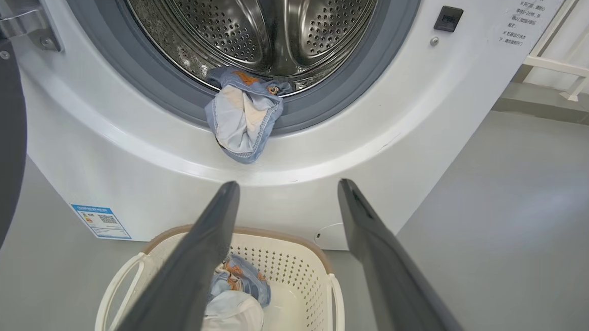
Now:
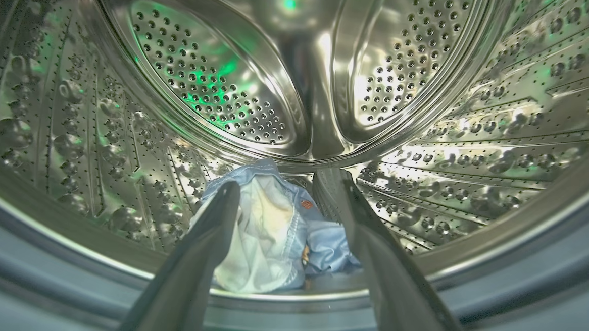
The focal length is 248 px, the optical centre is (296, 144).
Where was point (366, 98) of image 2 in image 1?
[310, 35]
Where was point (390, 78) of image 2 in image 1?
[325, 23]
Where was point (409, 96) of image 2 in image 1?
[336, 38]
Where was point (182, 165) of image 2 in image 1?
[185, 60]
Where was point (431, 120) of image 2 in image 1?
[346, 55]
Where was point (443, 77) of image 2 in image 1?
[356, 29]
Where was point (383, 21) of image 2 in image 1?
out of view
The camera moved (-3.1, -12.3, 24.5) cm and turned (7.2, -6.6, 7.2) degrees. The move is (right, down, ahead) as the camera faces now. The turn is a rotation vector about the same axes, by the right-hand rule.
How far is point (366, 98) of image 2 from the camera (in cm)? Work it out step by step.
Same point in image 1: (310, 35)
Lens distortion: small
Corrected for the turn = (310, 35) rotated by (-7.2, 6.6, -7.2) degrees = (326, 67)
Parallax in x = 326 - 366 = -40 px
Pixels from centre = 326 - 296 = 30 px
Depth = (focal length · move right - pixels from centre · move ahead) / parallax = (248 · (-3.1) - 30 · 24.5) / (-40) = (-768.8 - 735) / (-40) = -1503.8 / (-40) = 37.6 cm
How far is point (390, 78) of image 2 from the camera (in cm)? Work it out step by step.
Same point in image 1: (325, 23)
Lens distortion: small
Corrected for the turn = (325, 23) rotated by (-7.2, 6.6, -7.2) degrees = (339, 54)
Parallax in x = 339 - 390 = -51 px
Pixels from centre = 339 - 296 = 43 px
Depth = (focal length · move right - pixels from centre · move ahead) / parallax = (248 · (-3.1) - 43 · 24.5) / (-51) = (-768.8 - 1053.5) / (-51) = -1822.3 / (-51) = 35.7 cm
